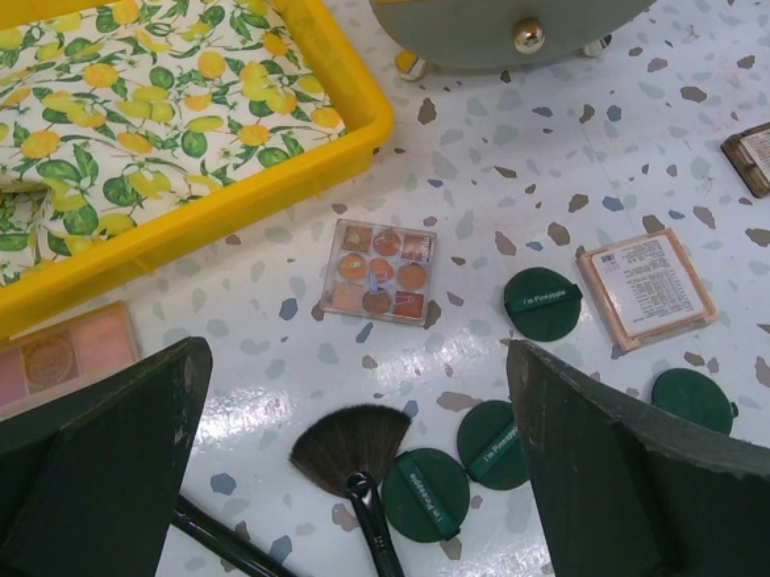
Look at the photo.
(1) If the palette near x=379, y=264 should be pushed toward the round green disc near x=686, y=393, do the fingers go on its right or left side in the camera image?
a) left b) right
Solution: a) left
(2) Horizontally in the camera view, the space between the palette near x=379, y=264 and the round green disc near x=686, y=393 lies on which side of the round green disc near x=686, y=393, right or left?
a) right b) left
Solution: b) left
